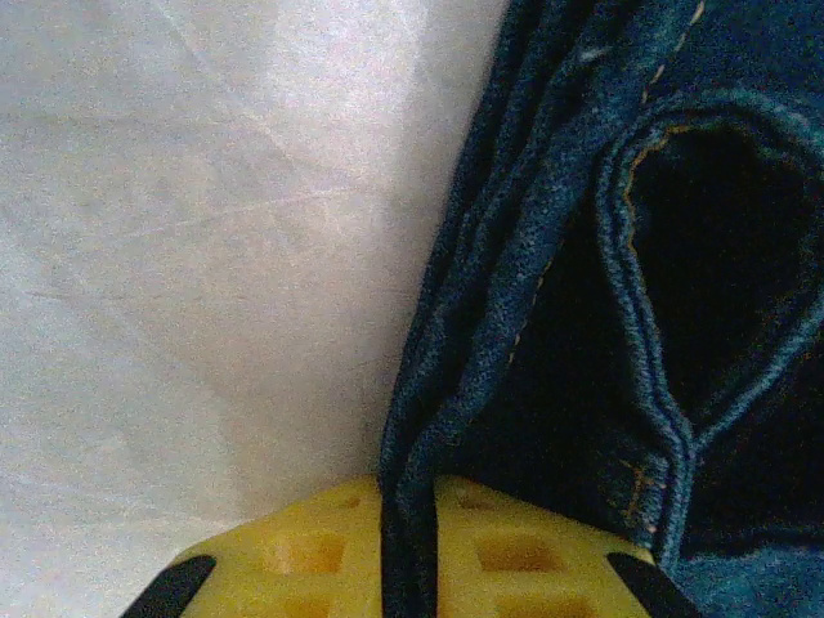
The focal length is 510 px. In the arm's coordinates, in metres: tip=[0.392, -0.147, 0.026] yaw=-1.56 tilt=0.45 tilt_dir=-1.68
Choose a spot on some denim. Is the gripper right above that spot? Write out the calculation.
Denim: at (613, 363)
Going straight down, the gripper lands at: (408, 502)
Offset right in the image ≈ 0.023 m
Offset up in the image ≈ 0.035 m
Image right, in the arm's axes = (cos(yaw), sin(yaw)) = (cos(-1.56), sin(-1.56)) = (0.011, -1.000)
Image up, in the arm's axes = (-sin(yaw), cos(yaw)) = (1.000, 0.011)
Move = offset right × image right + offset up × image up = 0.023 × (0.011, -1.000) + 0.035 × (1.000, 0.011) = (0.035, -0.023) m
New position = tip + move = (0.392, -0.147) + (0.035, -0.023) = (0.427, -0.170) m
Length of the move = √(0.035² + (-0.023)²) = 0.042 m
Lined up (within 0.02 m)? 0.042 ≥ 0.02, so no
